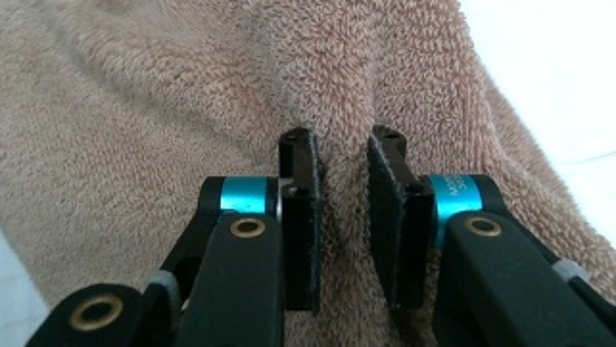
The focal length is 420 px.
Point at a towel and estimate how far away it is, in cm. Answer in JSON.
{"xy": [183, 35], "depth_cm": 16.0}
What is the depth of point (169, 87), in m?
0.141
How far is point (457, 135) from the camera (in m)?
0.107
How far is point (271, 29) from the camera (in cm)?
13.1
